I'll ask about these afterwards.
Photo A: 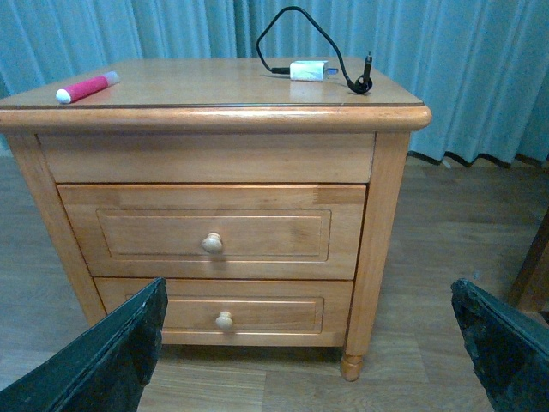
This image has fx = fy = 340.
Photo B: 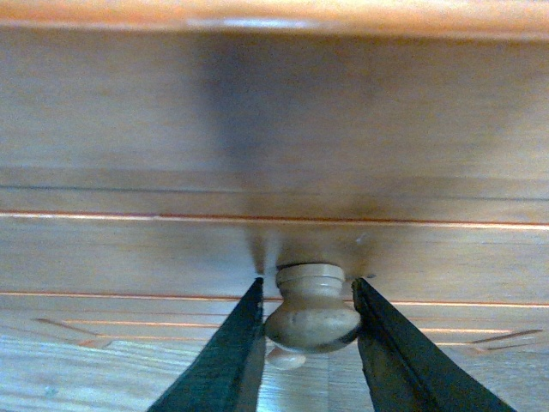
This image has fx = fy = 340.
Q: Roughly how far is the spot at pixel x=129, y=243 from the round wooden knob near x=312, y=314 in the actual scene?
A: 4.5 centimeters.
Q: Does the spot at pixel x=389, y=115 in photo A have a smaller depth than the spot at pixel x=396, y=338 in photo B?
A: No.
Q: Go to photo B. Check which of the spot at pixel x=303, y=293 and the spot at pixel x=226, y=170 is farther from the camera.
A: The spot at pixel x=303, y=293.
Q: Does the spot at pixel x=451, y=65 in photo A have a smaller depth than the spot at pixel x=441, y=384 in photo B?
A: No.
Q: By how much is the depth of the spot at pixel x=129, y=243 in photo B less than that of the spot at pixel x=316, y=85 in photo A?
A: 35.3 centimeters.
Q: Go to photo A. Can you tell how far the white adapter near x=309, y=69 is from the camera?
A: 45.1 centimeters.
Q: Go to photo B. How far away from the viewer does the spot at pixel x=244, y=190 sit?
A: 6.1 centimeters.
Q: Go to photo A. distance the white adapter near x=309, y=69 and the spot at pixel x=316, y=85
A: 3.9 centimeters.
